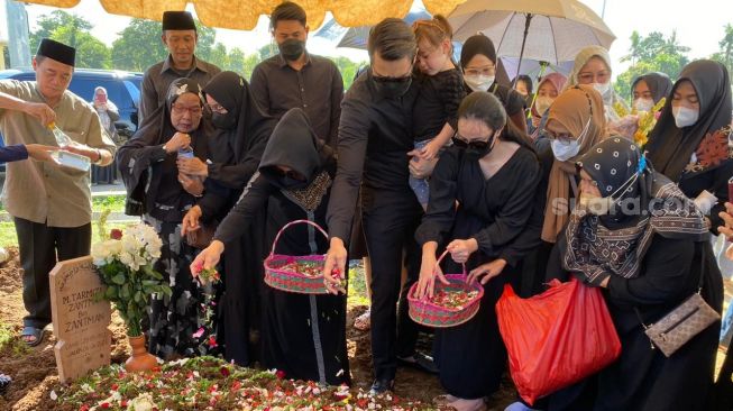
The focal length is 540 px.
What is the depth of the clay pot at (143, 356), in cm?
223.6
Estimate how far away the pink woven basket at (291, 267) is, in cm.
231.6
